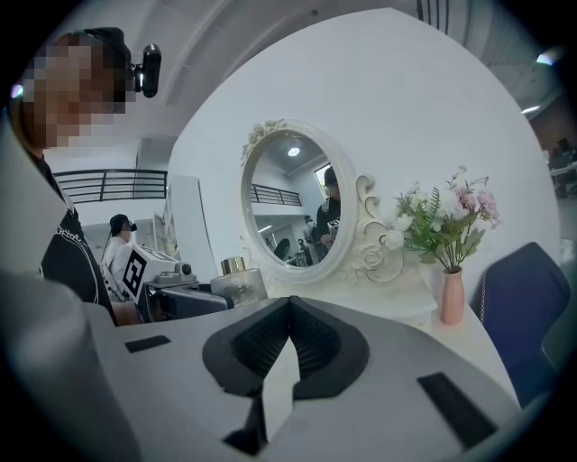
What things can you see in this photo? There is a white ornate mirror, a pink vase of flowers, a clear glass container with a gold-coloured lid, a dark blue chair, a railing, and people wearing dark headgear.
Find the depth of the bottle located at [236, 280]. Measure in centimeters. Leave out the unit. 15.3
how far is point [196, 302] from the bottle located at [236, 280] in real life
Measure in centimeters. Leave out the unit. 5.2
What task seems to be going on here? Someone seems to be using a hand-held gripper with a camera near a dressing table, perhaps to record handling of the items on it.
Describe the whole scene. A wide, round camera view looks over a grey gripper towards a white table with an ornate oval mirror and a vase of pink and white flowers. A person with a blurred face stands close on the left, and another person in white is further back near a black-and-white marker. The room is bright, with white walls and a dark railing on an upper level.
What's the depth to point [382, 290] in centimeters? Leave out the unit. 32.9
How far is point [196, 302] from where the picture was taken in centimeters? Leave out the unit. 11.3
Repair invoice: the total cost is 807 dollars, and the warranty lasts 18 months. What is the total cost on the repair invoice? The total cost is 807 dollars.
